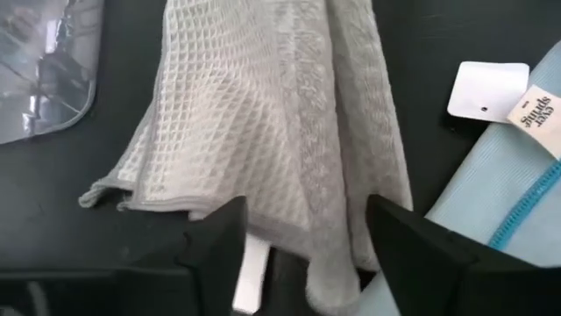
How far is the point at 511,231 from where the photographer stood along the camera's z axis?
140 millimetres

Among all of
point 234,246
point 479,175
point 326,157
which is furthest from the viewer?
point 479,175

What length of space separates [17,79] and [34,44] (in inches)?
1.57

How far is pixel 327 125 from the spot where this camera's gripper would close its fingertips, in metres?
0.034

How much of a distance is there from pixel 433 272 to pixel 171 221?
15.9 cm

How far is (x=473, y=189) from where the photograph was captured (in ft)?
0.484

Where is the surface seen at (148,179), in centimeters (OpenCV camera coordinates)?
(-8.6, 1.2, 18.1)

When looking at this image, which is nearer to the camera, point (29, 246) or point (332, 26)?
point (332, 26)

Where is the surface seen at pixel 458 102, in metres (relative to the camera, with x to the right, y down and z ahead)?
(0.105, -0.035, 0.169)

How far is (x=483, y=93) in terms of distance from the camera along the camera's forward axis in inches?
6.52

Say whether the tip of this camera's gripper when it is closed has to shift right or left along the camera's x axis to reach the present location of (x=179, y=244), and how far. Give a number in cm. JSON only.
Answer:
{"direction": "left", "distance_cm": 3.5}

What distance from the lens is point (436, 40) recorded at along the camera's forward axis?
198 millimetres

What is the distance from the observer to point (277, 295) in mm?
157

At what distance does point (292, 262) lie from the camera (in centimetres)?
16.2

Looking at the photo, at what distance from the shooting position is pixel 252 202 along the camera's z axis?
0.163 m

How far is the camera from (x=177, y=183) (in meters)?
0.173

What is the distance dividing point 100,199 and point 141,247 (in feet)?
0.166

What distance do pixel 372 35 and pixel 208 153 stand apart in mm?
112

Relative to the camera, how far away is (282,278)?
160mm

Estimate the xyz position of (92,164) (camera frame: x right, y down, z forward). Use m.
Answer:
(-0.141, 0.002, 0.209)

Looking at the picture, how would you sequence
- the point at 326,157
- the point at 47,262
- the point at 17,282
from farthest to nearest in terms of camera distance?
the point at 47,262 → the point at 326,157 → the point at 17,282

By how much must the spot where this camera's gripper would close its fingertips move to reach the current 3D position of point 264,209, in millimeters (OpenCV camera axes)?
(-21, 8, 52)

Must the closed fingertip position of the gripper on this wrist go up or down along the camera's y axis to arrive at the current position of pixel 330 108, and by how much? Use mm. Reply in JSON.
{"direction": "up", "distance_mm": 39}

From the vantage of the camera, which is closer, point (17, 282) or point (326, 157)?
point (17, 282)

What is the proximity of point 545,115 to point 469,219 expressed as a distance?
65 mm

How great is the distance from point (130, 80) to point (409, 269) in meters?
0.243
